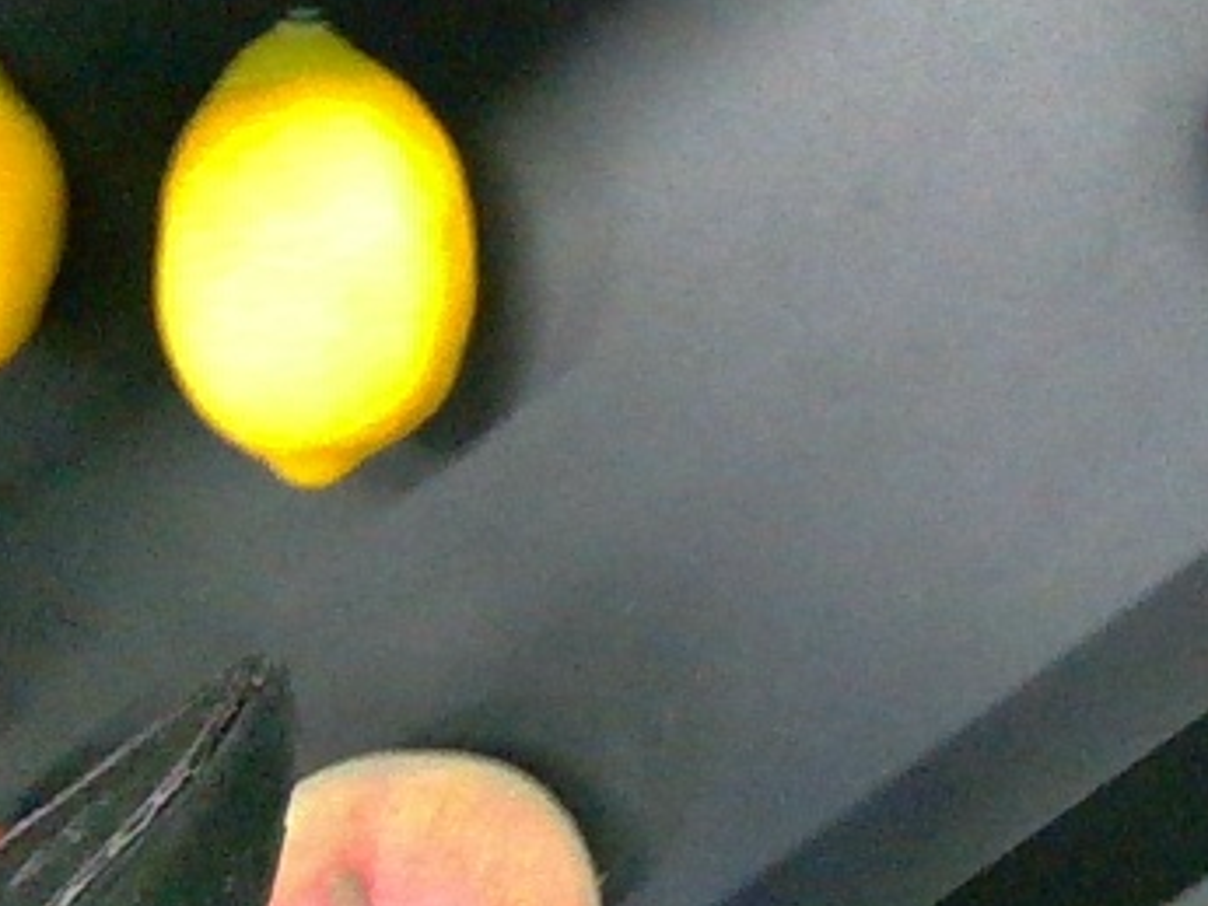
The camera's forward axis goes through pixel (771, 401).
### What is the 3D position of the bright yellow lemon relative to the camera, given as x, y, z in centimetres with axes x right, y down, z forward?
(-8.9, -3.1, 27.6)

